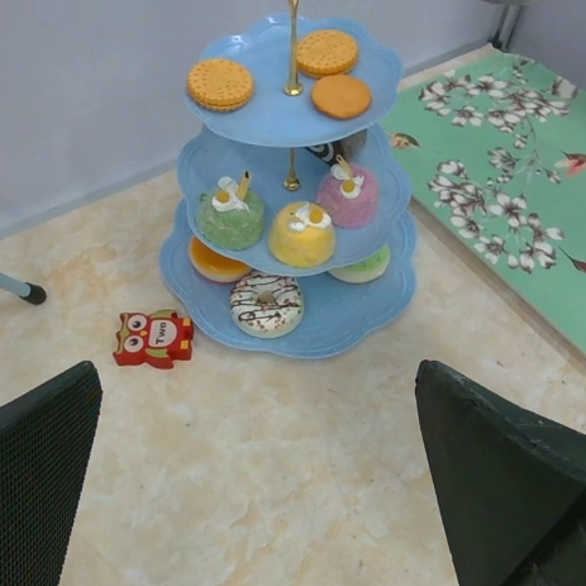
**The gripper needs to line up with the small cherry-topped cake seen at (349, 184); what side-to-side move does that take, in inches? Digits only. Positive means right.**
3.0

**Looking down the gripper's axis, how far ahead of the tips is the red owl toy, in inches? Digits only.**
8.8

**How far left or right should I steer the arm to line up with the red owl toy, in inches? Digits only. Positive means right.**
-3.8

